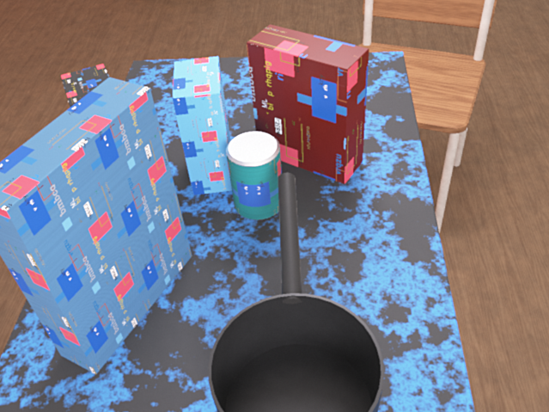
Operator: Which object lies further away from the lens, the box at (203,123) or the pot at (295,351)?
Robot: the box
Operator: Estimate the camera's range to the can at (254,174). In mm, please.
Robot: 765 mm
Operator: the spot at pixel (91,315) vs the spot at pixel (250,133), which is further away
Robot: the spot at pixel (250,133)
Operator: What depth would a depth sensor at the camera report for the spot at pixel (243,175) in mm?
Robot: 770 mm
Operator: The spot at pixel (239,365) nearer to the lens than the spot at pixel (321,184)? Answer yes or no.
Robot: yes
